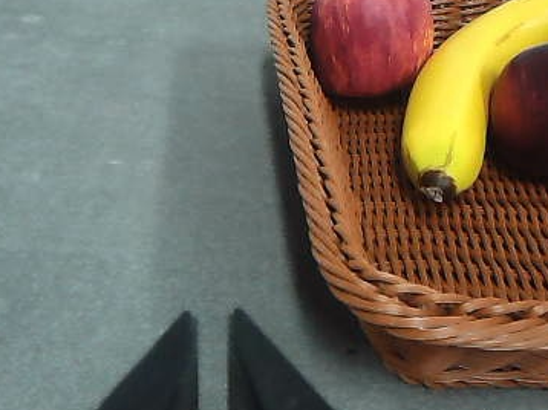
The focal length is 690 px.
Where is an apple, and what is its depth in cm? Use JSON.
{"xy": [371, 17], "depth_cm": 37.1}
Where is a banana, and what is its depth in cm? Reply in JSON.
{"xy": [444, 124], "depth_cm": 32.7}
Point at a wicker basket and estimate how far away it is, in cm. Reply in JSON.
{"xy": [527, 282], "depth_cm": 29.3}
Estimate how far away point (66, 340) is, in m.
0.27
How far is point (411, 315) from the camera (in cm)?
20.9
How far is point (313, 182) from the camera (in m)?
0.26
